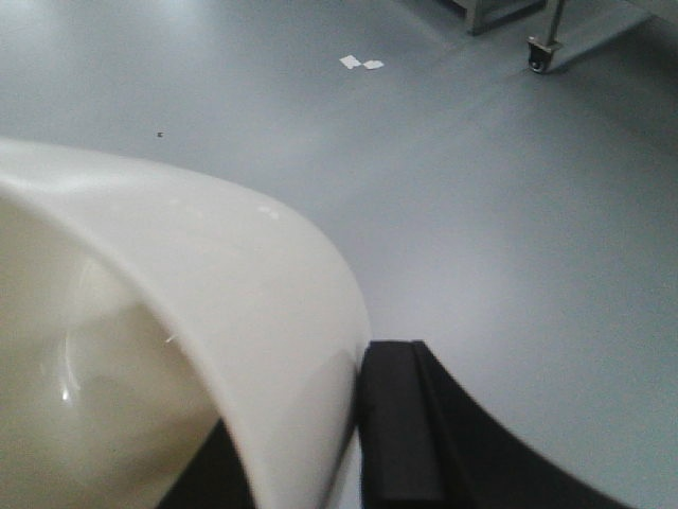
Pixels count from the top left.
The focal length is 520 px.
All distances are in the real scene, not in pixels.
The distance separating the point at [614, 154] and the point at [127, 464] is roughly 1.56 metres.
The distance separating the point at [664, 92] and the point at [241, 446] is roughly 1.87 metres.
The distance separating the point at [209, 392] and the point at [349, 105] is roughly 1.55 metres.
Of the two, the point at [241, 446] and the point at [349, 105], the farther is the point at [349, 105].
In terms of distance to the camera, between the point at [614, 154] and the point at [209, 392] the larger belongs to the point at [614, 154].
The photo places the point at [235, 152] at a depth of 1.55 metres.
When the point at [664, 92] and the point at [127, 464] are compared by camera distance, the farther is the point at [664, 92].
